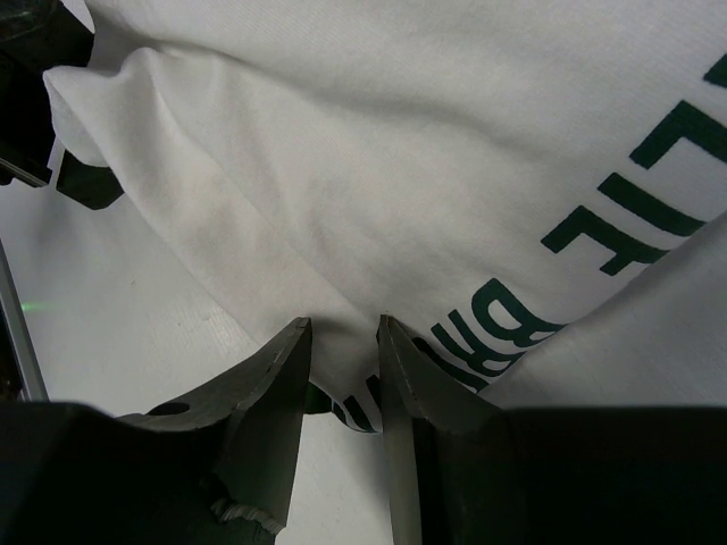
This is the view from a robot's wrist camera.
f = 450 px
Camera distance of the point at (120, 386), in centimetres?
Estimated at 29.9 cm.
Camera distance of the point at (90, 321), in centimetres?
Estimated at 32.5 cm.
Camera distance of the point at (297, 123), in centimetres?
Estimated at 13.6 cm.
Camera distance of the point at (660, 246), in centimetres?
Estimated at 9.1 cm.
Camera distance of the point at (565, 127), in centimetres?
Estimated at 9.0 cm.
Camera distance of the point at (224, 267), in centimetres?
Estimated at 16.1 cm.
